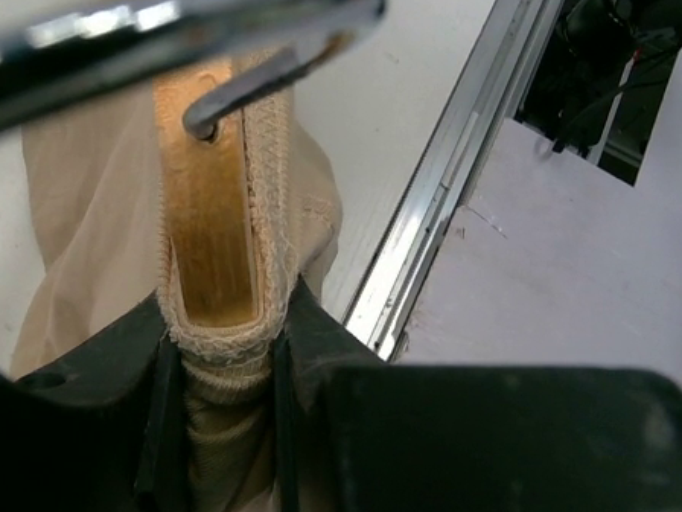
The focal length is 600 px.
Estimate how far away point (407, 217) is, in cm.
46.7
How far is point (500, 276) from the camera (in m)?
0.457
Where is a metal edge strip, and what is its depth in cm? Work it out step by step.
Location: (506, 54)
Edges: (460, 77), (515, 103)
Span in the image = sqrt((515 - 460)**2 + (103 - 77)**2) = 61 px
True span ~ 5.1 cm
Depth = focal length * true span / span in the image = 600 * 5.1 / 61 = 50.2 cm
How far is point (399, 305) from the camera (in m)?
0.445
